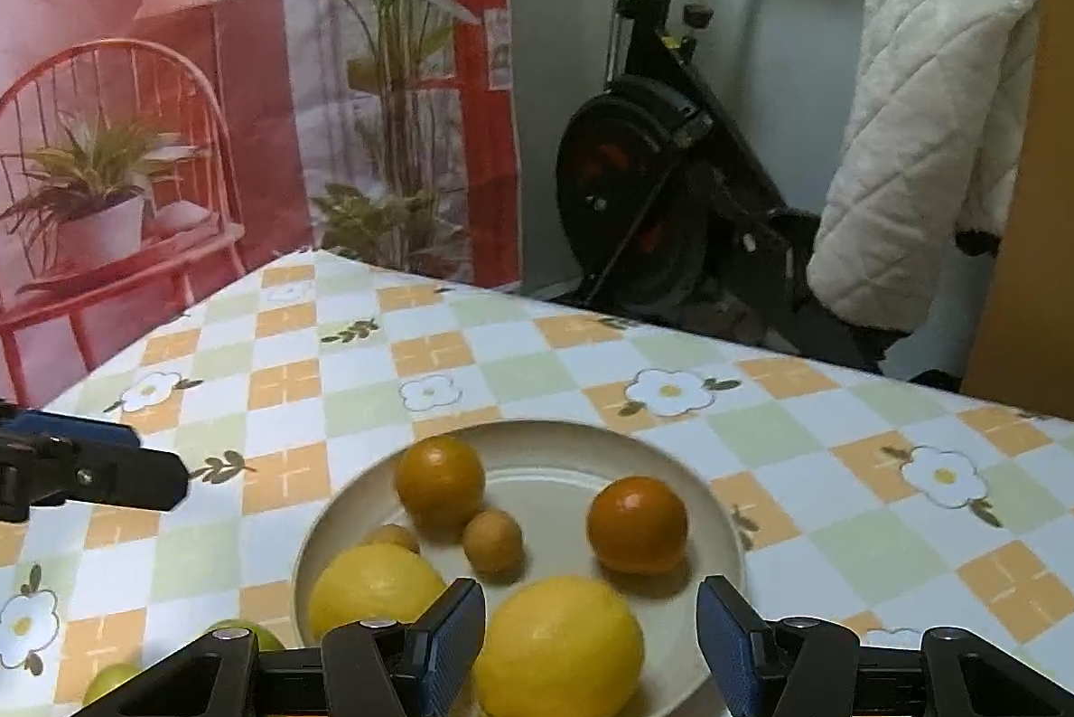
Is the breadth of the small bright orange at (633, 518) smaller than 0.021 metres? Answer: No.
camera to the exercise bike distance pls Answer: 1.230 metres.
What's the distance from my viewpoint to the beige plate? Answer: 0.354 metres.
